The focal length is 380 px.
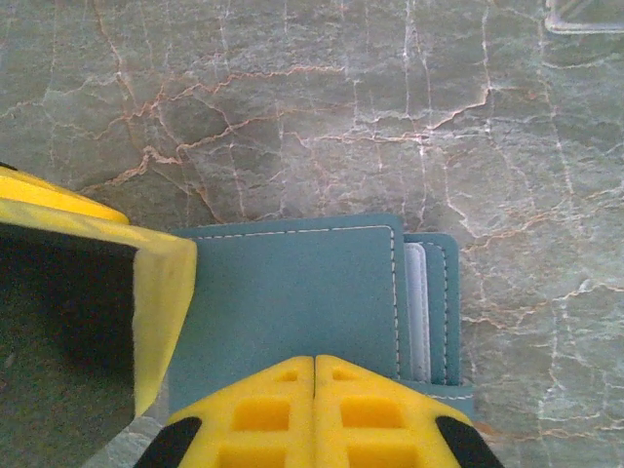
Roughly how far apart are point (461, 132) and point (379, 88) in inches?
1.05

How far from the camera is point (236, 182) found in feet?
0.390

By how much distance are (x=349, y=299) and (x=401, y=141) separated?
1.87 inches

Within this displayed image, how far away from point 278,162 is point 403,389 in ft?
0.240

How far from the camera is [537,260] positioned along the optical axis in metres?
0.103

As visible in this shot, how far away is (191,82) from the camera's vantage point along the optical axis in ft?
0.400

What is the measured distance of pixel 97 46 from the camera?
5.05 inches

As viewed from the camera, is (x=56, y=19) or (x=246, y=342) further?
(x=56, y=19)

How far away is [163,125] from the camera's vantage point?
0.406ft

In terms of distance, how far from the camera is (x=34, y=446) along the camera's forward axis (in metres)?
0.061

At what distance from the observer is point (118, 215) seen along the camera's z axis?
0.399ft

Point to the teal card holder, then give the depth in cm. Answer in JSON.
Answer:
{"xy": [293, 293], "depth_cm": 10.2}

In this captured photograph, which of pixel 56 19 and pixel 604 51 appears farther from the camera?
pixel 56 19

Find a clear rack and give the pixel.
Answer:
[585, 15]

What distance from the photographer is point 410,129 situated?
109 mm

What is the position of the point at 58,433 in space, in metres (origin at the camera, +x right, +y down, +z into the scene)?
(-0.044, 0.034, 0.064)

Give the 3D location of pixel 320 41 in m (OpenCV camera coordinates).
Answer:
(0.001, -0.057, 0.114)

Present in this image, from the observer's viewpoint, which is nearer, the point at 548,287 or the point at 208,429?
the point at 208,429

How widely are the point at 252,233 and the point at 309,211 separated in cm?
1.9
